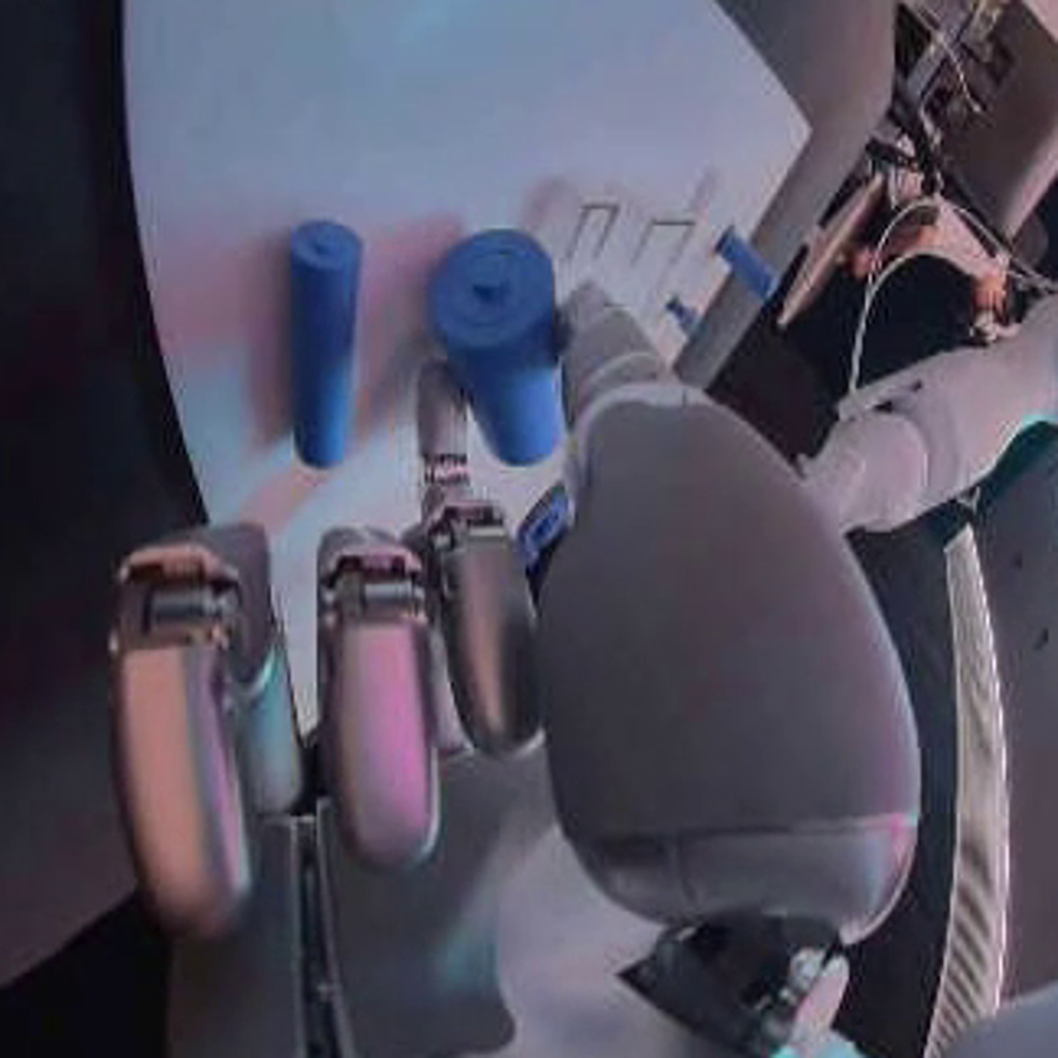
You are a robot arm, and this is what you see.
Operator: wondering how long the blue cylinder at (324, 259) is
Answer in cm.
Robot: 4.7
